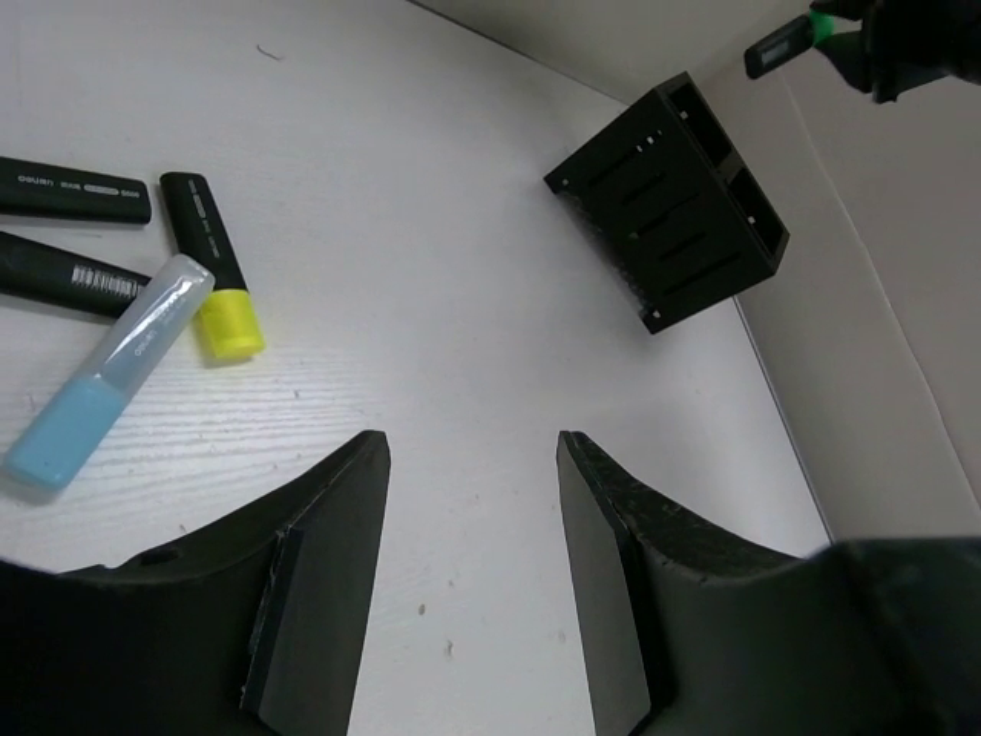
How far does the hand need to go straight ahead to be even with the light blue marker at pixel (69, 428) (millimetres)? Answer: Looks like 51mm.
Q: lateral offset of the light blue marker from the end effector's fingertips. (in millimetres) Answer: 162mm left or so.
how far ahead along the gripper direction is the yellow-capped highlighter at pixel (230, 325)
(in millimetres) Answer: 126mm in the pointing direction.
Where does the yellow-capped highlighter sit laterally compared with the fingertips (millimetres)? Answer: My estimate is 125mm left.
